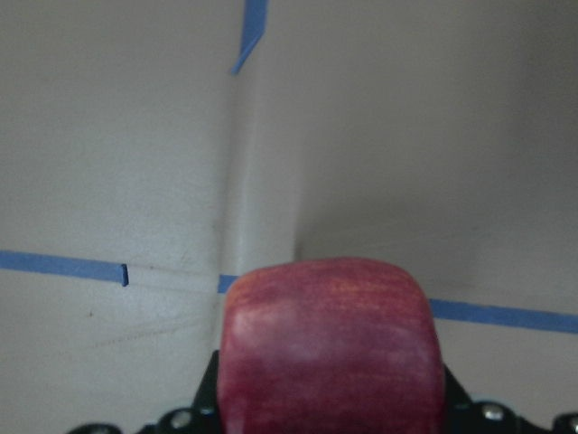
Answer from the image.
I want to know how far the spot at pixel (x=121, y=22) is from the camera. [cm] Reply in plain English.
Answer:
The distance between the lens and the spot at pixel (x=121, y=22) is 18.6 centimeters.
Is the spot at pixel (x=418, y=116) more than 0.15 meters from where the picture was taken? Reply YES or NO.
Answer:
YES.
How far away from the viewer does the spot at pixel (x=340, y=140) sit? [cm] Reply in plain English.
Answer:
The distance between the lens and the spot at pixel (x=340, y=140) is 19.2 centimeters.
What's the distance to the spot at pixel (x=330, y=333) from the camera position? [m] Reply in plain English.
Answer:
The depth of the spot at pixel (x=330, y=333) is 0.130 meters.
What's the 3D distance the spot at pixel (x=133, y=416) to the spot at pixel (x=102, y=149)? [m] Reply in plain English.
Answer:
Measured in 3D, the distance from the spot at pixel (x=133, y=416) to the spot at pixel (x=102, y=149) is 0.144 meters.
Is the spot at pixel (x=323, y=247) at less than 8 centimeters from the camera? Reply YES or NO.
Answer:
NO.
